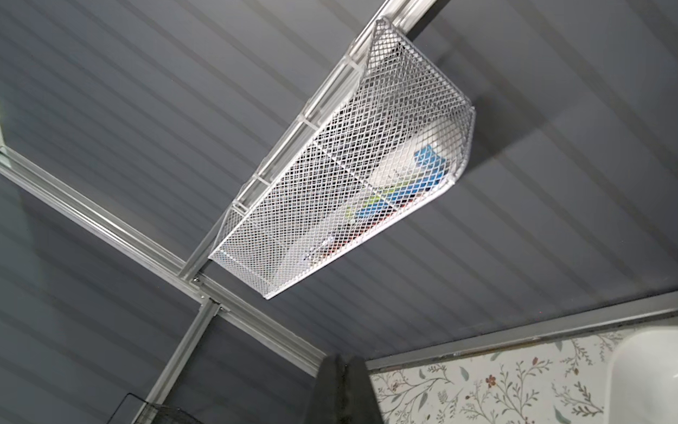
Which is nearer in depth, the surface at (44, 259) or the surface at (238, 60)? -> surface at (238, 60)
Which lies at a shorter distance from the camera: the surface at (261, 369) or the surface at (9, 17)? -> surface at (9, 17)
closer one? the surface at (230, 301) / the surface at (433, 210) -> surface at (433, 210)
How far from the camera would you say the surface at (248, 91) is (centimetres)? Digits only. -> 45.4
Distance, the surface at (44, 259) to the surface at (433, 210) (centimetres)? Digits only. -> 82.2
